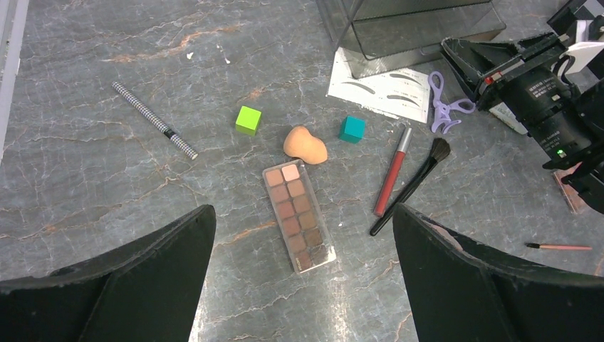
Q1. For someone facing the camera, would it be right to tell them the long brown eyeshadow palette is on their left compared to the lilac scissors?
A1. no

Q2. For a grab at the centre of this view, which way should the robot correct to get the lilac scissors, right or left?
A2. right

Q3. Scrolling through this picture from its upper end, which of the lilac scissors or the long brown eyeshadow palette do you come across first?
A3. the lilac scissors

Q4. Would the long brown eyeshadow palette have a bigger row number than the lilac scissors in an image array where row 0 is the top?
A4. yes

